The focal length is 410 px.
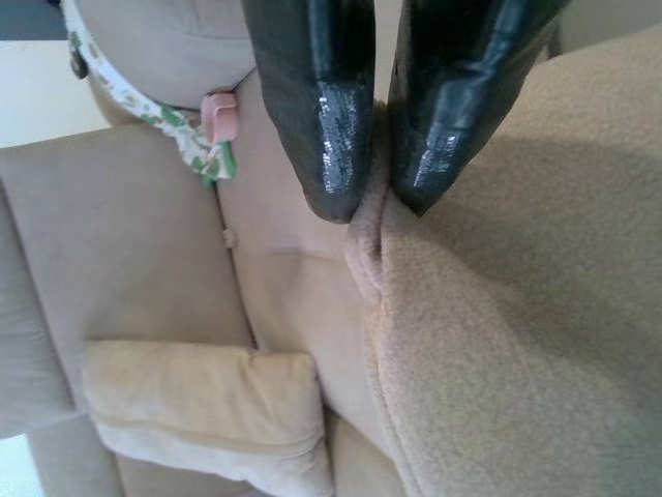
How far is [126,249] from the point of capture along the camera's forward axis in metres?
0.885

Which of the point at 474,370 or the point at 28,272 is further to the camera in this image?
the point at 28,272

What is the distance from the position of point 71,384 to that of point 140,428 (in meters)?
0.247

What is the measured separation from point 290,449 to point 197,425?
17.6 cm

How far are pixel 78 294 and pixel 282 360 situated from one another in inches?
20.23

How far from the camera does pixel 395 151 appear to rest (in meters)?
0.076

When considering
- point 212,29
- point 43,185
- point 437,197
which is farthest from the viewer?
point 43,185

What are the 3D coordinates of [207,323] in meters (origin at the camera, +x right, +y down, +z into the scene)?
(-0.280, 0.150, 0.935)

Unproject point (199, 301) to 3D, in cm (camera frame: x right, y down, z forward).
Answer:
(-29.6, 10.1, 92.6)

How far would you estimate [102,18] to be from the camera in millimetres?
560

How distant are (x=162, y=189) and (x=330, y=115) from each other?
2.964 ft

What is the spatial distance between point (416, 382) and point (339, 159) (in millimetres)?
47

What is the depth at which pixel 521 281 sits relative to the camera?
99 millimetres

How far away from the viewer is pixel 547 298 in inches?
3.84

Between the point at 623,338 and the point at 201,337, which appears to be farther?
the point at 201,337

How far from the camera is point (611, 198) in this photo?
4.15 inches

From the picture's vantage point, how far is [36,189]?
2.798 feet

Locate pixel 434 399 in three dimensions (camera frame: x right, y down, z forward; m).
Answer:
(0.021, 0.029, 0.084)

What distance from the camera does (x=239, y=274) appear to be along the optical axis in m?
0.910

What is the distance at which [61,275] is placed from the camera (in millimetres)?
878

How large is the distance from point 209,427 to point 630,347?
71.9cm

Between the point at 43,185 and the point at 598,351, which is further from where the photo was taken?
the point at 43,185

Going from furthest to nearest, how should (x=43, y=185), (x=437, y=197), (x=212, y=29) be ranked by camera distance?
(x=43, y=185), (x=212, y=29), (x=437, y=197)
